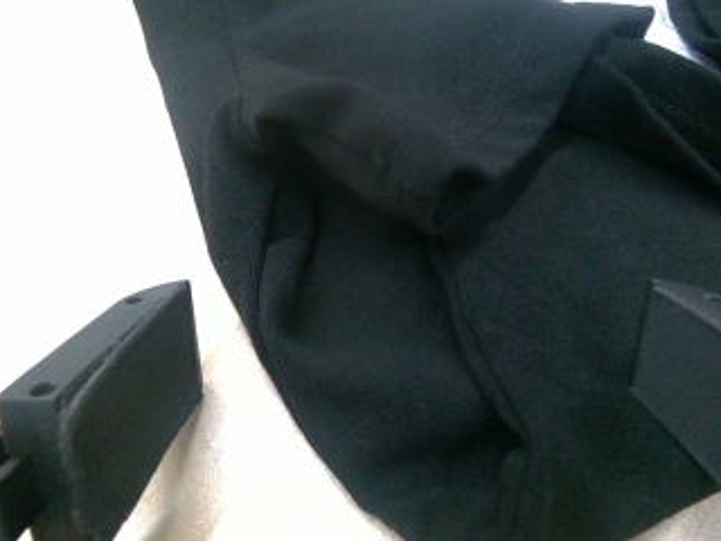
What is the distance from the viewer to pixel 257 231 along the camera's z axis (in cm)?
9.4

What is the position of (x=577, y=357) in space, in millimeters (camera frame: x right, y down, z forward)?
(39, 15, 86)

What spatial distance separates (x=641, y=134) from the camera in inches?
4.29

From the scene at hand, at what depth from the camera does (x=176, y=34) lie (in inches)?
6.01

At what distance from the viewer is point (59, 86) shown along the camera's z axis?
15.6 centimetres

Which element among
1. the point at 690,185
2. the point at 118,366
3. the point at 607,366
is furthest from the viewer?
the point at 690,185

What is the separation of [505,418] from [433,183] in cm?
4.0

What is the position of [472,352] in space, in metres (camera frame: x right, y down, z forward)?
(0.019, 0.014, 0.083)

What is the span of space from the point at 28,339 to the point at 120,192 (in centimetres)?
4.5

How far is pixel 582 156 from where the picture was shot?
11.2 centimetres

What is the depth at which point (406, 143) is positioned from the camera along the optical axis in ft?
0.28

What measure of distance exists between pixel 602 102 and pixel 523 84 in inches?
0.73

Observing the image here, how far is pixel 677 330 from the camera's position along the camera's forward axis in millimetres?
76

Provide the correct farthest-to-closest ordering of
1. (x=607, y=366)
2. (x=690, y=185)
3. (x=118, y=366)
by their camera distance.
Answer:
1. (x=690, y=185)
2. (x=607, y=366)
3. (x=118, y=366)

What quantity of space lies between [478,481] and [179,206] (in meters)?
0.09

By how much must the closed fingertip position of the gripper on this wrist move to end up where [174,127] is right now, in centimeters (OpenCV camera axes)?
(-5.9, -4.4, 1.3)

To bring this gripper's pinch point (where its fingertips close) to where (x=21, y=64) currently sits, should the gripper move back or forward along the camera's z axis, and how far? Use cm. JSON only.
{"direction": "forward", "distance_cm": 5.0}

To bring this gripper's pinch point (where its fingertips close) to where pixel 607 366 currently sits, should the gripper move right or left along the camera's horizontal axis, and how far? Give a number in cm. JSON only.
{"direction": "right", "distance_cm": 3.2}

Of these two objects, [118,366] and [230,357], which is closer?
[118,366]

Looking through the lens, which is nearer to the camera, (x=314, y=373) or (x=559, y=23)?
(x=314, y=373)

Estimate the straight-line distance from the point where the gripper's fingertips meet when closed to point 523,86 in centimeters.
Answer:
5.9

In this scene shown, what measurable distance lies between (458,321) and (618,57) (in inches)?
3.04

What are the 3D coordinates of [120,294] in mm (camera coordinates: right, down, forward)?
(-53, 5, 108)

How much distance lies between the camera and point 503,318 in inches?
3.50

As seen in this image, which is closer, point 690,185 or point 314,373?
point 314,373

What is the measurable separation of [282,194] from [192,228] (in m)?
0.03

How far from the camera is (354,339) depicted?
85mm
